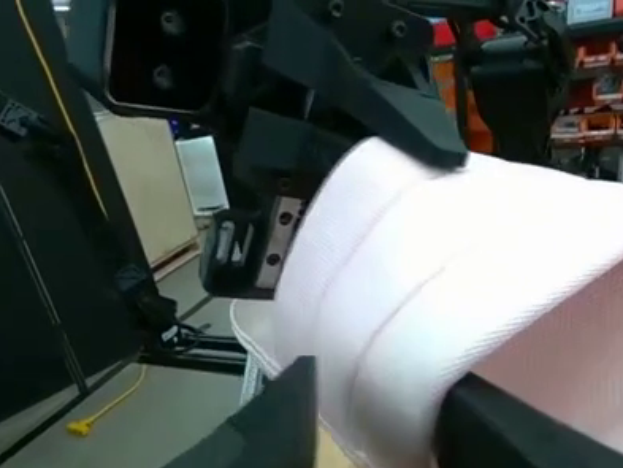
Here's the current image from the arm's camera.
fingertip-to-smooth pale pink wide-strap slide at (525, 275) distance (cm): 4
